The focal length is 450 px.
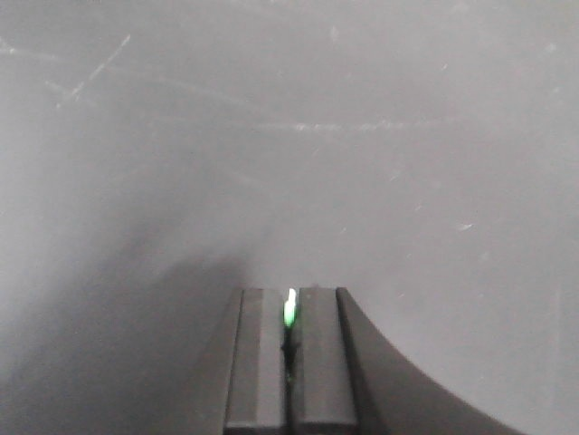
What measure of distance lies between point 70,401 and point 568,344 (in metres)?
0.21

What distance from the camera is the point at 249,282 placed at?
19.3cm

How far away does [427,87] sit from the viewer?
25.4 centimetres

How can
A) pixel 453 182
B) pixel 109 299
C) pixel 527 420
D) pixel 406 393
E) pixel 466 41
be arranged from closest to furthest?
pixel 406 393, pixel 109 299, pixel 527 420, pixel 453 182, pixel 466 41

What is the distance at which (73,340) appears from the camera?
0.17 meters

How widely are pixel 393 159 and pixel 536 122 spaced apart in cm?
10.7

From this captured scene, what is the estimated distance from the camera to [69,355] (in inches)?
6.67

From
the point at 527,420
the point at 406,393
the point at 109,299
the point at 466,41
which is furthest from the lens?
the point at 466,41

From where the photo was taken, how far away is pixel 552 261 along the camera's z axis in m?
0.23

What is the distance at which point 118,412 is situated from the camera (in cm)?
15.8

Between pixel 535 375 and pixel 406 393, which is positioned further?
pixel 535 375

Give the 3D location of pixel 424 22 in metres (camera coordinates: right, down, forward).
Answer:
(0.083, -0.111, 0.278)

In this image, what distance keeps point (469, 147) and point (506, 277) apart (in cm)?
7.2

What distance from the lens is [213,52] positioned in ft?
0.71

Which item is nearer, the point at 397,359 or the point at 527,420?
the point at 397,359

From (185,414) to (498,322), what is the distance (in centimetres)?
18.5

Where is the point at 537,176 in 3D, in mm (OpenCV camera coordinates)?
(139, -15, 253)

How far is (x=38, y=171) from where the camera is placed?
180 millimetres

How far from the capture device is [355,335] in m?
0.10

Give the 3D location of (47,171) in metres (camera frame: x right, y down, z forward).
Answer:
(-0.097, -0.012, 0.180)

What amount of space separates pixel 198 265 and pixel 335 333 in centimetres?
10.1

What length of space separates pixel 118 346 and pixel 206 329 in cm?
3.4

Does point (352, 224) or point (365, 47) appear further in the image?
point (365, 47)
